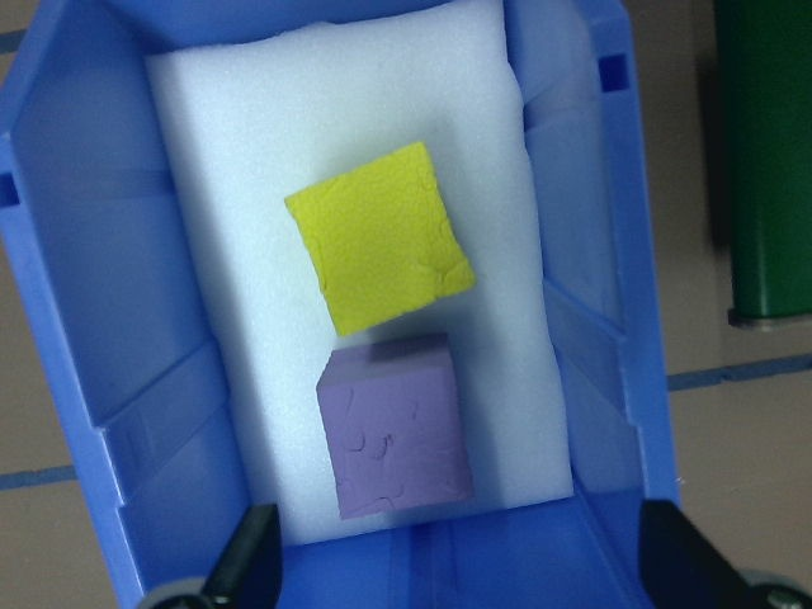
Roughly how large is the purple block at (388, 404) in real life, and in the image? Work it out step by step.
Actual size ≈ 7.6 cm
Edges: (379, 344), (406, 508)
Apparent size = √((406 - 379)² + (508 - 344)²) = 166 px
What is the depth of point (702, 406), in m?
0.336
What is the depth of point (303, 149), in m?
0.279
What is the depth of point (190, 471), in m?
0.255
